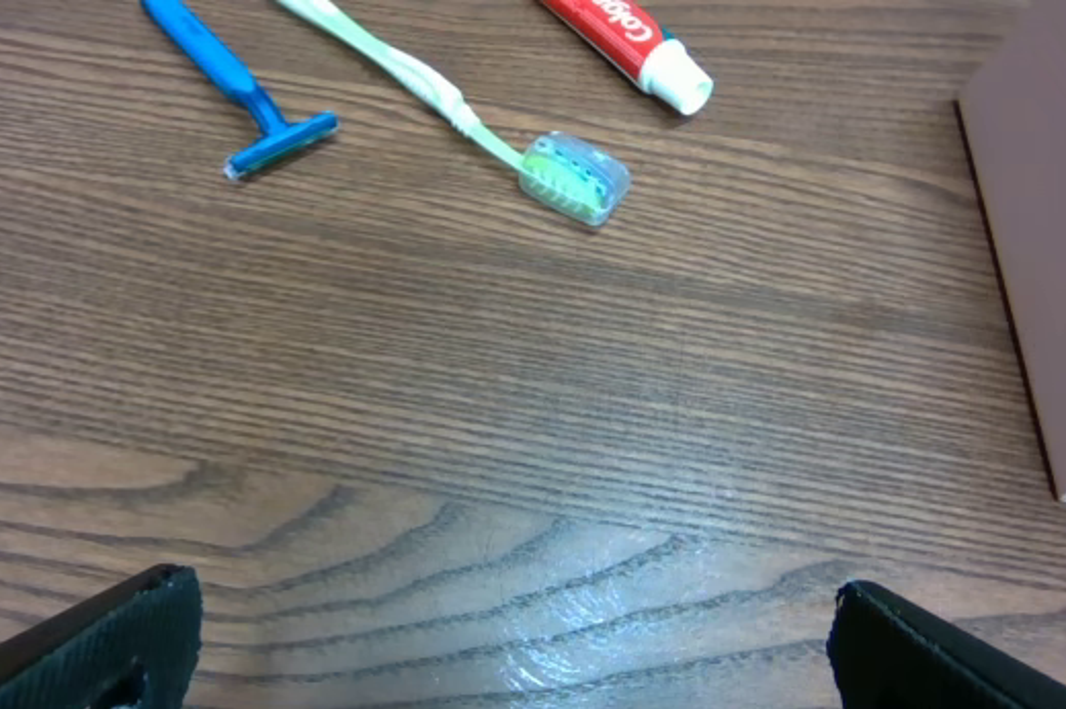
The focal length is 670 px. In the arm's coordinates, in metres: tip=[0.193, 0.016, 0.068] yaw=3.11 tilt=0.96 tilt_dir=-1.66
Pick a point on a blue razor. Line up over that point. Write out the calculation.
Blue razor: pixel (285, 136)
Where the gripper would land: (476, 661)
Offset right in the image ≈ -0.072 m
Offset up in the image ≈ 0.165 m
Image right, in the arm's axes = (cos(yaw), sin(yaw)) = (cos(3.11), sin(3.11)) = (-1.000, 0.032)
Image up, in the arm's axes = (-sin(yaw), cos(yaw)) = (-0.032, -1.000)
Move = offset right · image right + offset up · image up = -0.072 · (-1.000, 0.032) + 0.165 · (-0.032, -1.000) = (0.067, -0.167) m
Target = tip + move = (0.193, 0.016) + (0.067, -0.167) = (0.260, -0.151) m
Distance to move = √(0.067² + (-0.167)²) = 0.180 m
Lined up before moving (within 0.02 m)? 0.180 ≥ 0.02, so no
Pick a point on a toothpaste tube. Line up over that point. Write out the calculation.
Toothpaste tube: pixel (677, 70)
Where the gripper would land: (476, 661)
Offset right in the image ≈ 0.068 m
Offset up in the image ≈ 0.209 m
Image right, in the arm's axes = (cos(yaw), sin(yaw)) = (cos(3.11), sin(3.11)) = (-1.000, 0.032)
Image up, in the arm's axes = (-sin(yaw), cos(yaw)) = (-0.032, -1.000)
Move = offset right · image right + offset up · image up = 0.068 · (-1.000, 0.032) + 0.209 · (-0.032, -1.000) = (-0.075, -0.207) m
Target = tip + move = (0.193, 0.016) + (-0.075, -0.207) = (0.118, -0.191) m
Distance to move = √((-0.075)² + (-0.207)²) = 0.220 m
Lined up before moving (within 0.02 m)? 0.220 ≥ 0.02, so no
